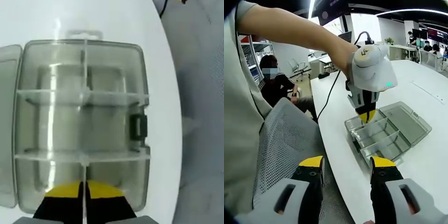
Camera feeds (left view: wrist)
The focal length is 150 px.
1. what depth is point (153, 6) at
Depth: 23 cm.
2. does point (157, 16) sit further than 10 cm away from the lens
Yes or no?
yes
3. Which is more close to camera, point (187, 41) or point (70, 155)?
That's point (70, 155).
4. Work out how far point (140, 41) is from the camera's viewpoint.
Point (140, 41) sits about 20 cm away.
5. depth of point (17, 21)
Looks like 16 cm.
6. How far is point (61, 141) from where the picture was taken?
It's about 15 cm away.
